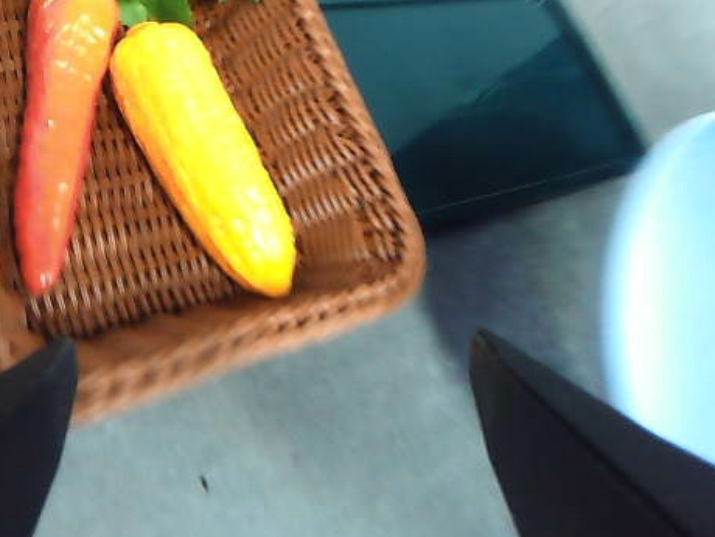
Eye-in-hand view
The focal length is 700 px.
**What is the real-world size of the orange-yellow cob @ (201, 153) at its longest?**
13.4 cm.

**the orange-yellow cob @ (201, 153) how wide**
4.6 cm.

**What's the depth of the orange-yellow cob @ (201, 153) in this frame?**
30.7 cm.

